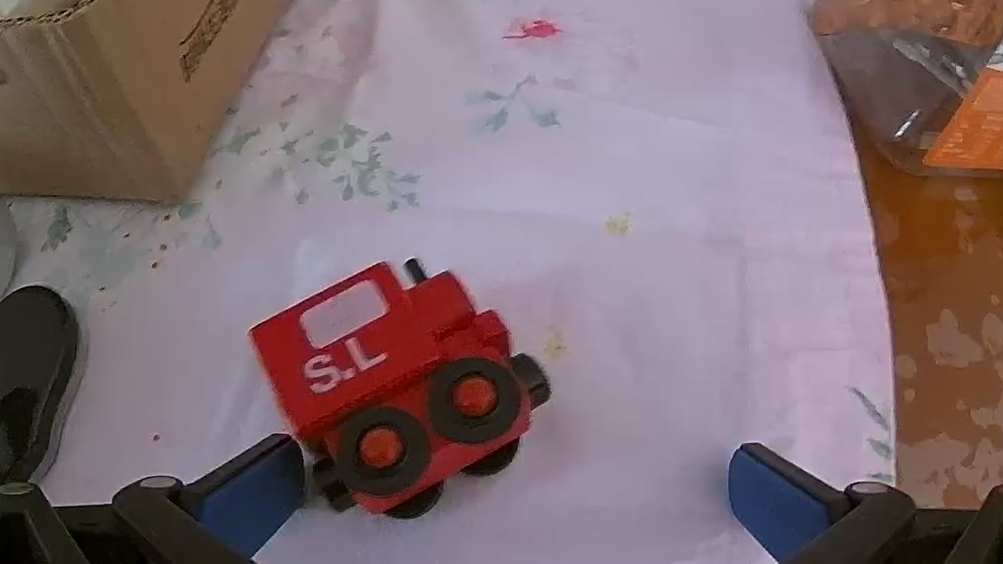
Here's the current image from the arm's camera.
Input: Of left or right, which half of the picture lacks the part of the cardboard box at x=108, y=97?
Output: right
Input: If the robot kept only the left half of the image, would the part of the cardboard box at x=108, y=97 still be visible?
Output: yes
